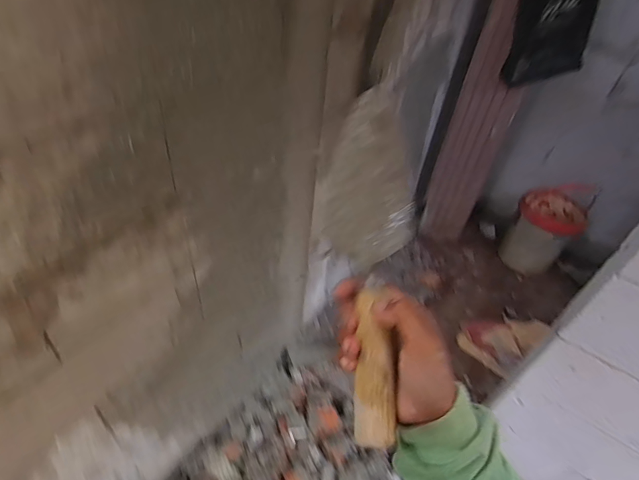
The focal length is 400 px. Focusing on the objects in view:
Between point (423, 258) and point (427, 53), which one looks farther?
point (423, 258)

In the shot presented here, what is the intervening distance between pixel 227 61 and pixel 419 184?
64.19 inches

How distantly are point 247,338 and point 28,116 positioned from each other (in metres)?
0.97

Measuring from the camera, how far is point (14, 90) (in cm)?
47.7

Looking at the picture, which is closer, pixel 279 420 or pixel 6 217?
pixel 6 217

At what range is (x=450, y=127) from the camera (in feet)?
6.24

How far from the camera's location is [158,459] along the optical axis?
1210 millimetres

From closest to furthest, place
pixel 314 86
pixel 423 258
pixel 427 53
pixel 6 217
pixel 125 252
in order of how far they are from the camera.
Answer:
pixel 6 217, pixel 125 252, pixel 314 86, pixel 427 53, pixel 423 258

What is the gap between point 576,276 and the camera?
225.1 cm

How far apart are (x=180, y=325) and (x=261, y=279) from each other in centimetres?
31.4

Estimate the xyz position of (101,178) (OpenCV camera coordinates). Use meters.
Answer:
(-0.337, -0.094, 0.621)

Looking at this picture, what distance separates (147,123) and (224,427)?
1.25 metres

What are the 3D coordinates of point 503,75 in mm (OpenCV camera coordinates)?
(736, -657, 1637)

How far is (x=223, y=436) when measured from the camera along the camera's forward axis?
149.7 cm

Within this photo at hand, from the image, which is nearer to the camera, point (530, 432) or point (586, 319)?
point (586, 319)

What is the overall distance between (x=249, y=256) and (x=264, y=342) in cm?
67.0

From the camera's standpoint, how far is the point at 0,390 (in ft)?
2.14

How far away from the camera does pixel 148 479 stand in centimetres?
121.7

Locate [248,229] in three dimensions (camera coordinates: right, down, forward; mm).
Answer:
(-183, -25, 1037)

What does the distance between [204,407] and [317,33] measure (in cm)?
118.4

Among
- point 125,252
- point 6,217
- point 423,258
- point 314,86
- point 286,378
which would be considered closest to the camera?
point 6,217

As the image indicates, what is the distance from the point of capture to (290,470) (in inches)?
54.03

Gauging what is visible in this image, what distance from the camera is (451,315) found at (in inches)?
77.49
